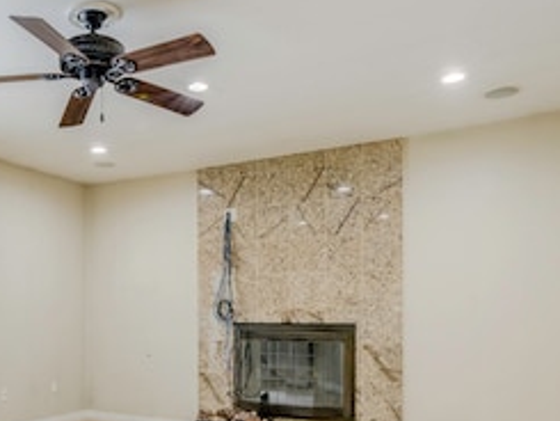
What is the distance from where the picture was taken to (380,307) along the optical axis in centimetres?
575

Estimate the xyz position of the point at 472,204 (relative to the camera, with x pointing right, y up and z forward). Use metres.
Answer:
(1.49, -0.01, 5.70)

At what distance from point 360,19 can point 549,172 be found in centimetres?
258

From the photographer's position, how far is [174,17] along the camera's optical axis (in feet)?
11.1

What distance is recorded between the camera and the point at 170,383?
6357mm

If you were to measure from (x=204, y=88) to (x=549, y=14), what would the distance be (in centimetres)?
195

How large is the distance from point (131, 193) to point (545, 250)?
3.98m

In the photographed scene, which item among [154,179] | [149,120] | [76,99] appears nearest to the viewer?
[76,99]

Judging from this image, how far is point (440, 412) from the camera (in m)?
5.46

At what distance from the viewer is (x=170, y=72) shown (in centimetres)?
405

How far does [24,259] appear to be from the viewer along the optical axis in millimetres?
6024

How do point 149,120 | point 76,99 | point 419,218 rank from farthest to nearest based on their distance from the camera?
point 419,218 → point 149,120 → point 76,99

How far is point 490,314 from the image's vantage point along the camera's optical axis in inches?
216

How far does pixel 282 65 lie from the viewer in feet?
13.6

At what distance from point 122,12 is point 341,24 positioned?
1185 millimetres

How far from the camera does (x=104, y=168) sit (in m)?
6.37

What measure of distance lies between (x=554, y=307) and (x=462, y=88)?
1861 mm

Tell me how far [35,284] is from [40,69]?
2.97 metres

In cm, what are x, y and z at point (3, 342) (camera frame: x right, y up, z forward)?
(-271, -127, 560)

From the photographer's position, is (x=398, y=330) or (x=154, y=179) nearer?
(x=398, y=330)

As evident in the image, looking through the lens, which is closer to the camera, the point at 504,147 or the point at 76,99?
the point at 76,99

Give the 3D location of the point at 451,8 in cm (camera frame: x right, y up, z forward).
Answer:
(80, 99, 367)
